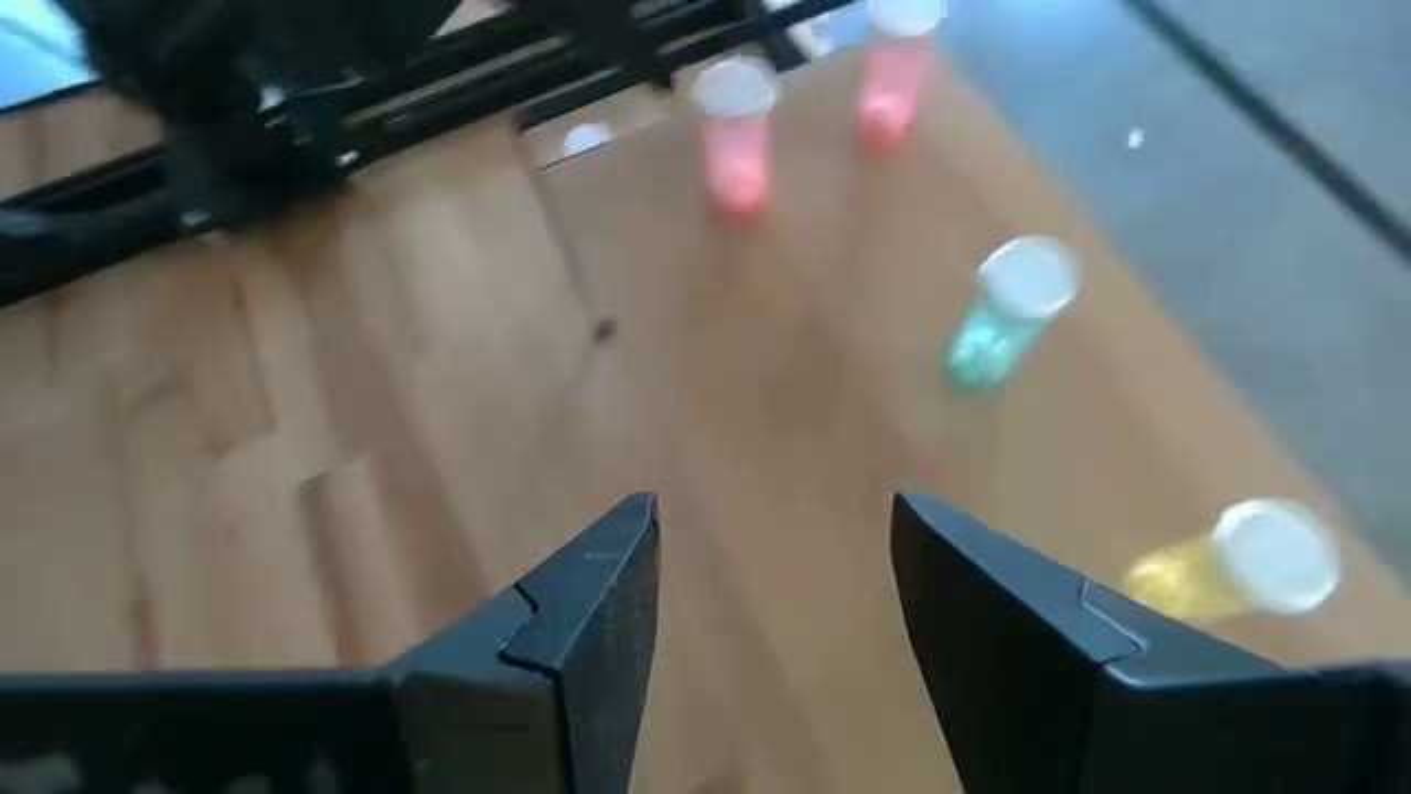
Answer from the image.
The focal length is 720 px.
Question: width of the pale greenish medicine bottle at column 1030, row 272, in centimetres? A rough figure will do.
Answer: 2 cm.

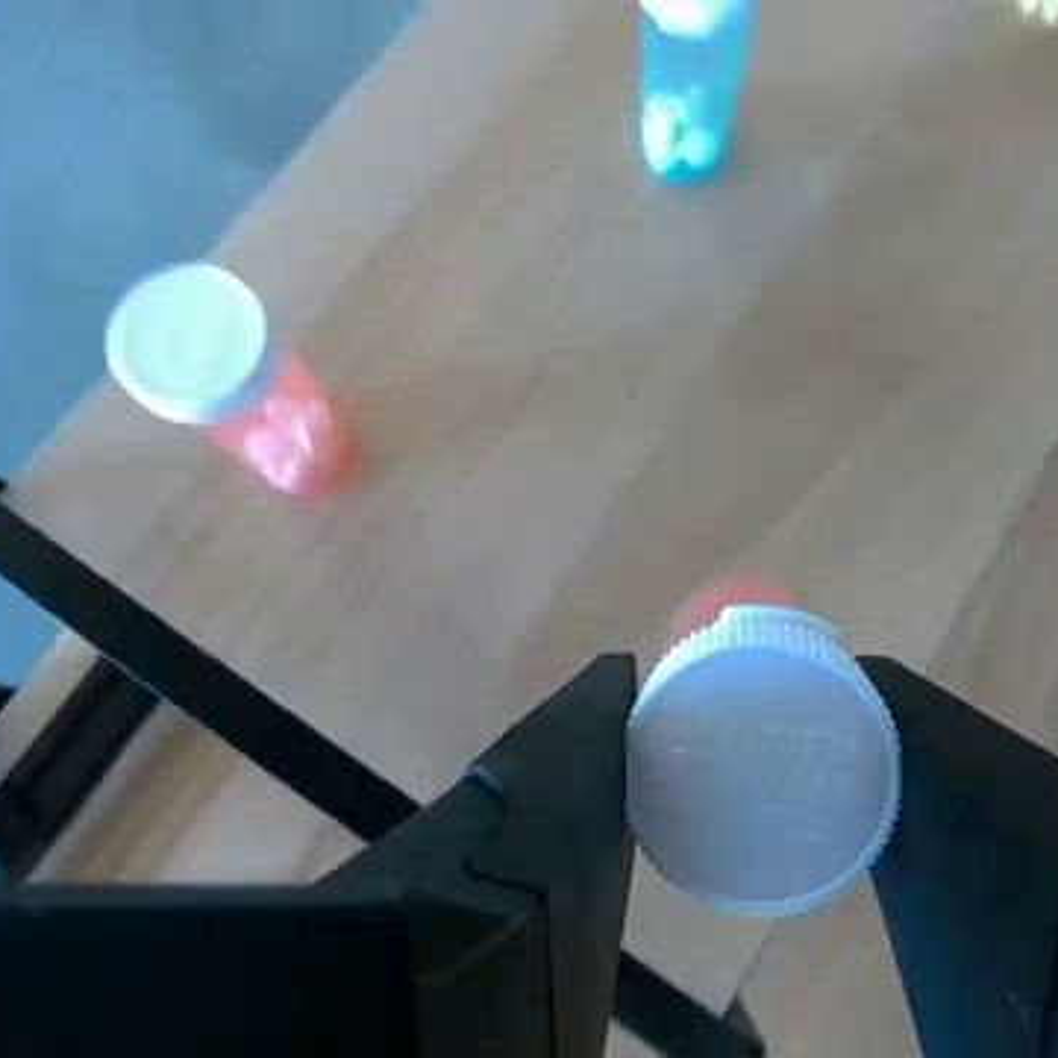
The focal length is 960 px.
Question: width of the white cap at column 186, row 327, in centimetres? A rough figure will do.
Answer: 3 cm.

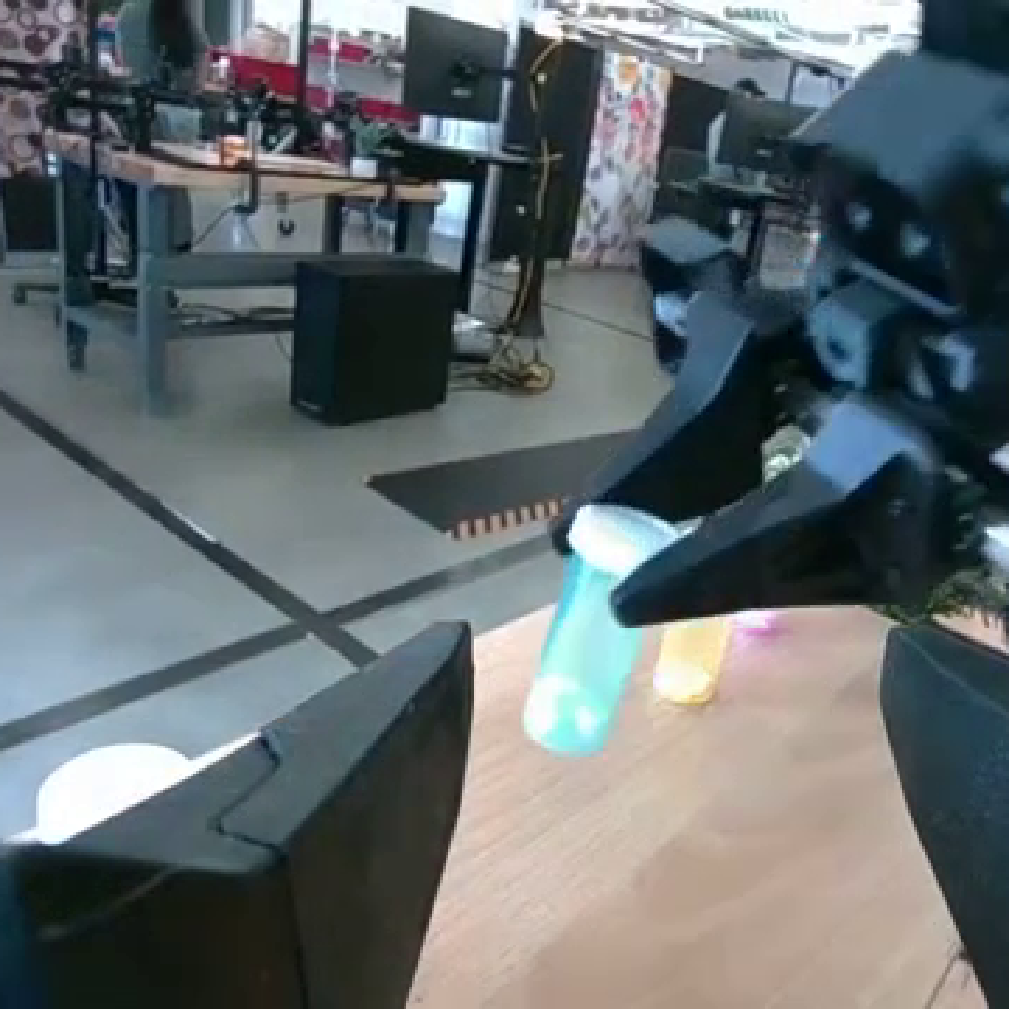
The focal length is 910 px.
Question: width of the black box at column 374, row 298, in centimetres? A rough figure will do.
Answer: 58 cm.

